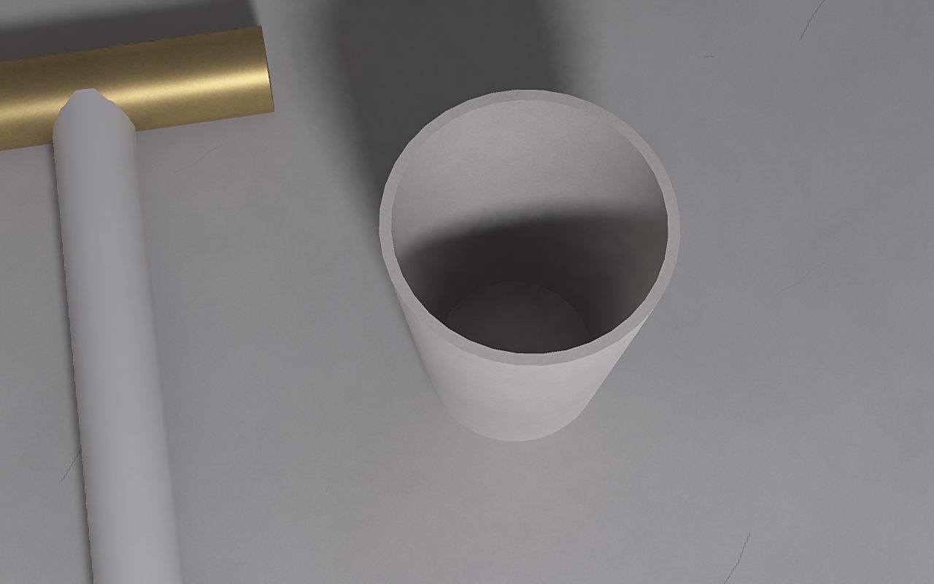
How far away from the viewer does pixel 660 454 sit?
1.701ft

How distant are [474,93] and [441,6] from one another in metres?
0.033

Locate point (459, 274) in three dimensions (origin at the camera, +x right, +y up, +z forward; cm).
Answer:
(-0.2, 0.5, 51.6)

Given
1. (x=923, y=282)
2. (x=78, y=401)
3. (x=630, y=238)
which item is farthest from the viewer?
(x=923, y=282)

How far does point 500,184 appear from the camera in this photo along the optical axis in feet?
1.586

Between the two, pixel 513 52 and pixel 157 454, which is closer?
pixel 157 454

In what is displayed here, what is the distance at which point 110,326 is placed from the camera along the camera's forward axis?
1.652 ft

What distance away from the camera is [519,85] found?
1.846 feet

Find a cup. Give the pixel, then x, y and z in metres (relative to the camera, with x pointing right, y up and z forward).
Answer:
(526, 254), at (0.017, 0.011, 0.519)

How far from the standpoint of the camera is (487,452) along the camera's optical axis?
518 mm

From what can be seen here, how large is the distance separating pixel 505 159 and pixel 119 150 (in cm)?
12.6

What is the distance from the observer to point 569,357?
0.424 meters

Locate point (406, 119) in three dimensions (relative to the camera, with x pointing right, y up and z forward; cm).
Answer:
(-1.9, 5.4, 55.8)

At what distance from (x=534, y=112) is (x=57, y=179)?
0.524ft

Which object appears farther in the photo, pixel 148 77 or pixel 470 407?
pixel 148 77

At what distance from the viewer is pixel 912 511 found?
1.684ft

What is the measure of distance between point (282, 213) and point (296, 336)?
0.041m

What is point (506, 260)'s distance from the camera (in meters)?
0.522
